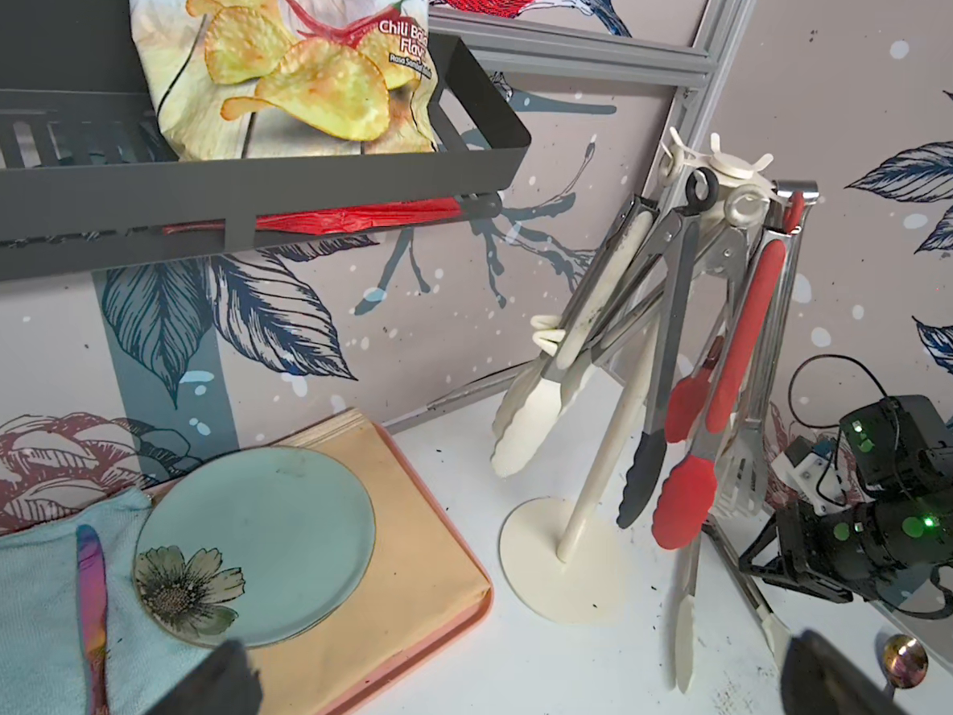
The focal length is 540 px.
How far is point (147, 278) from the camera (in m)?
0.452
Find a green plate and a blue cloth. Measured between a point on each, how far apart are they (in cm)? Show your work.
Green plate: pixel (259, 534), depth ≈ 50.7 cm
Blue cloth: pixel (7, 580), depth ≈ 42.0 cm
Difference across the image ≈ 15.6 cm
Depth difference = 50.7 - 42.0 = 8.7 cm
Straight-line distance = √(difference across the image² + depth difference²) = √(15.6² + 8.7²) = 17.9 cm
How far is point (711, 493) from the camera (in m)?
0.369
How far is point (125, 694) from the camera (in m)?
0.391
